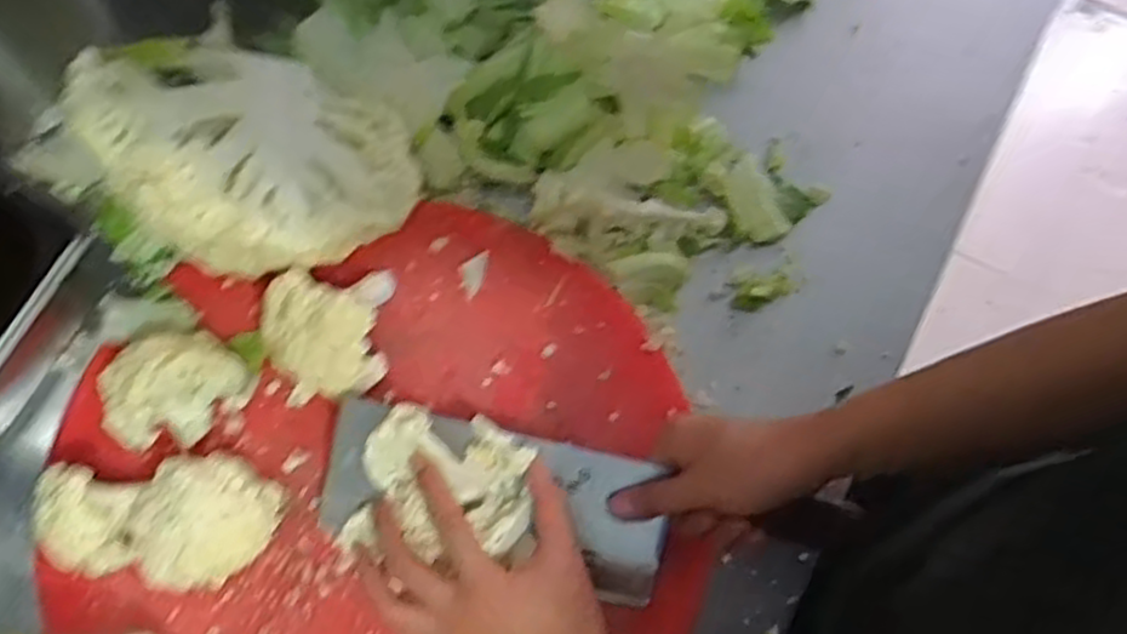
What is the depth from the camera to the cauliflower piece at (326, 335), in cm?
53.0
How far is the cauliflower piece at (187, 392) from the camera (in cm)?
53.2
